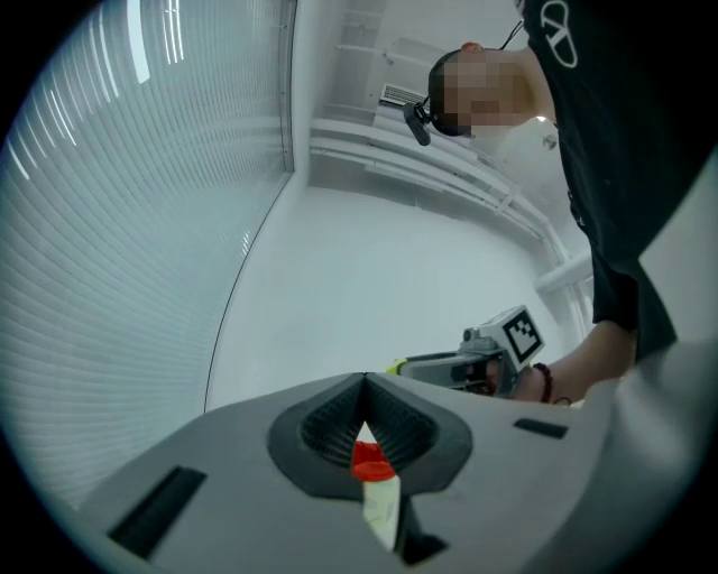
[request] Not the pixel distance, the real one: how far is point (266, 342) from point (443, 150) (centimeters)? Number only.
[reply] 198.5
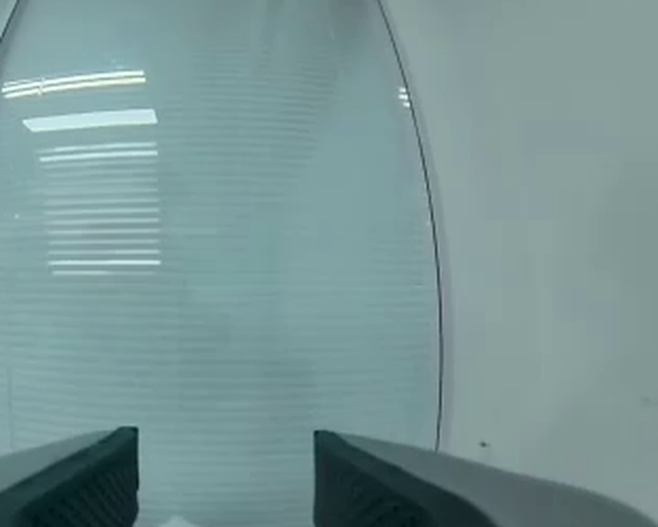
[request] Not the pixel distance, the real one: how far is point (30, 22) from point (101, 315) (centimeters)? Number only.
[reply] 91.0
